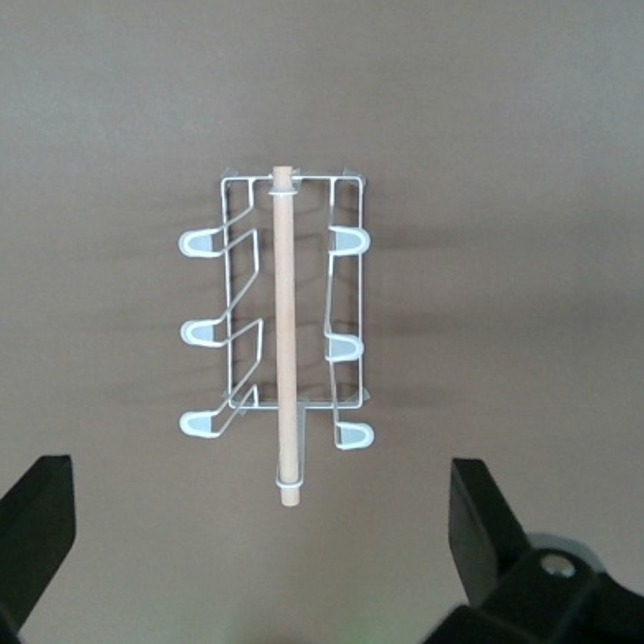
In the tool frame, the up-or-down offset from the tool line to the wooden rod at (x=284, y=173) is 94 mm up.
The camera's distance to the wooden rod at (x=284, y=173) comes out to 434 mm.
